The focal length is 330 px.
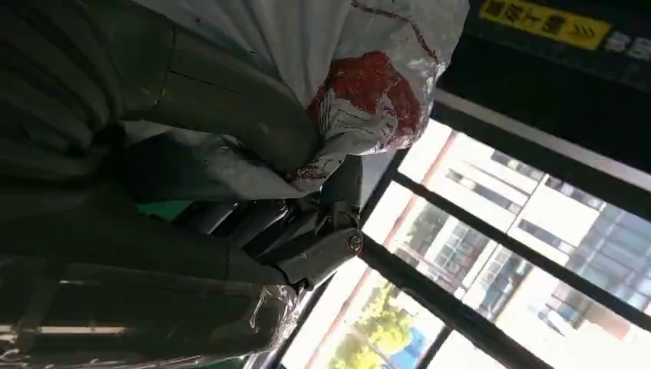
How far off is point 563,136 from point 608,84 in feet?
0.153

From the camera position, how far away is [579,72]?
25.2cm

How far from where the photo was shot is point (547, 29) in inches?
10.45

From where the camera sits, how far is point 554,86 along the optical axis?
0.849ft

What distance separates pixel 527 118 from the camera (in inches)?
10.45

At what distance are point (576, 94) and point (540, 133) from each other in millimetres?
36

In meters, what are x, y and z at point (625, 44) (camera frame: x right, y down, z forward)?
(0.219, -0.105, 0.242)

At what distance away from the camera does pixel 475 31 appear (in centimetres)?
29.1

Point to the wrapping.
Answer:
[361, 93]

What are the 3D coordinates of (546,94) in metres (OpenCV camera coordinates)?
(0.175, -0.074, 0.261)

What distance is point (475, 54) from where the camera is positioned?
11.38 inches

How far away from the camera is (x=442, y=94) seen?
12.12 inches

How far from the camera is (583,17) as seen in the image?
10.04 inches

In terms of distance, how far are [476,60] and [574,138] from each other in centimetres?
10.1

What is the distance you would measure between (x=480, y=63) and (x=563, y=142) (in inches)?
3.69
